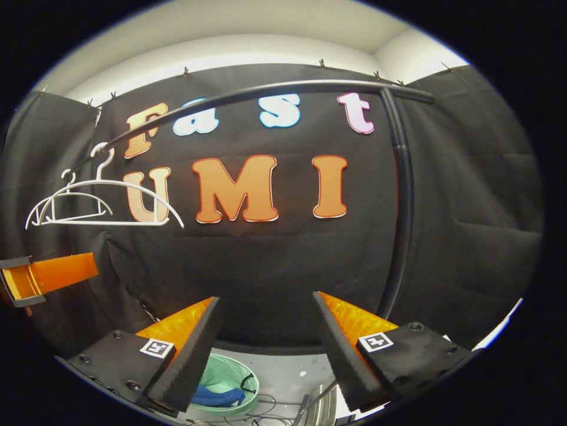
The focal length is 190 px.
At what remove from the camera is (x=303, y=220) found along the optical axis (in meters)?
0.84

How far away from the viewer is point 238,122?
2.579ft

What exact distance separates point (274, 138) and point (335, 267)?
2.474 feet

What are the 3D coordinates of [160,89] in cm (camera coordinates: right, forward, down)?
(-68.7, 70.0, -85.0)

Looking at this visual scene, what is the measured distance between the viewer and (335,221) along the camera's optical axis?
0.85m

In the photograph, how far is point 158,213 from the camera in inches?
30.85

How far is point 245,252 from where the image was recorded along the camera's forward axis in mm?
849

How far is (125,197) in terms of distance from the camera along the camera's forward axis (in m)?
0.76

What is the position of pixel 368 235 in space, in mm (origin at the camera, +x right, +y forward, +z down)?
(425, 872, 124)

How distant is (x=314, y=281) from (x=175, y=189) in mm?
859

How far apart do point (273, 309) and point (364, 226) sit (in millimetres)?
676

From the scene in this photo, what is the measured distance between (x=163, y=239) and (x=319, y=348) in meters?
1.27

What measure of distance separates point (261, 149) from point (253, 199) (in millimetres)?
254

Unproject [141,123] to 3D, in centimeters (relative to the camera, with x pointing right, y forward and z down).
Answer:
(-75.8, 71.0, -57.8)

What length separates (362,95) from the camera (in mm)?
793

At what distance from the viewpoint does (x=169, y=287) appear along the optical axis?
2.782 ft

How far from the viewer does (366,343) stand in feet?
0.22

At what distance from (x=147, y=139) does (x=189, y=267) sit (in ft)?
2.66
